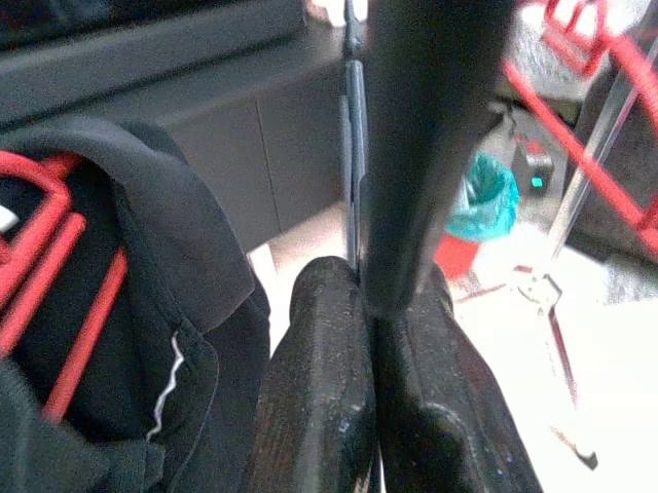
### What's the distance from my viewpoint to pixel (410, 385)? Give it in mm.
58 millimeters

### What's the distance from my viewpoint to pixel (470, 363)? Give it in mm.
61 millimeters

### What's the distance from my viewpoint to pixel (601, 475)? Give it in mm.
755 millimeters

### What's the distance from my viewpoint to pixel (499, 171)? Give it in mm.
1021 millimeters

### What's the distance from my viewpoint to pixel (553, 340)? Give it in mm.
724 millimeters

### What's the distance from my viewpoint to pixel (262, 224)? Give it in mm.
882 millimeters

